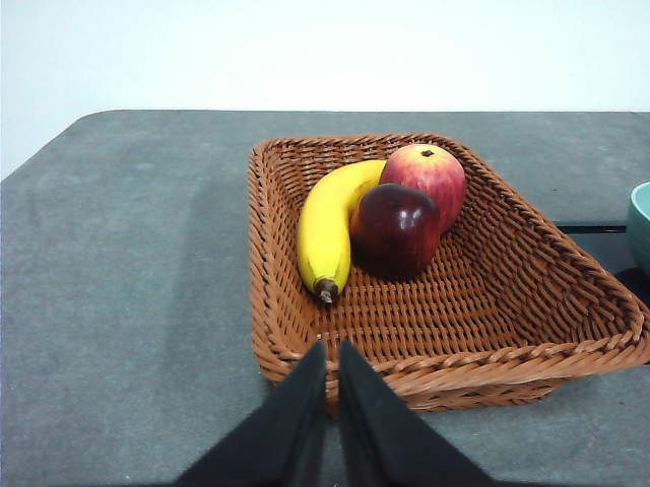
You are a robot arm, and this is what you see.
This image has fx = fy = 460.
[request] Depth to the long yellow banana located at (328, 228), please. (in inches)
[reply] It's about 12.3 in away.
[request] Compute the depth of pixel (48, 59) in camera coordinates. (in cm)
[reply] I'd estimate 63.5 cm.
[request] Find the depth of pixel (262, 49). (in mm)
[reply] Estimated at 660 mm.
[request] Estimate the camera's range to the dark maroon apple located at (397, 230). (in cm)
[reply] Around 30.1 cm.
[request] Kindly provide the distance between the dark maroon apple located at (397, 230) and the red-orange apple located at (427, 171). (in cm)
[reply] roughly 6.7 cm
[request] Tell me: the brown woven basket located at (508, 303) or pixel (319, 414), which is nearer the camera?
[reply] Pixel (319, 414), I think.
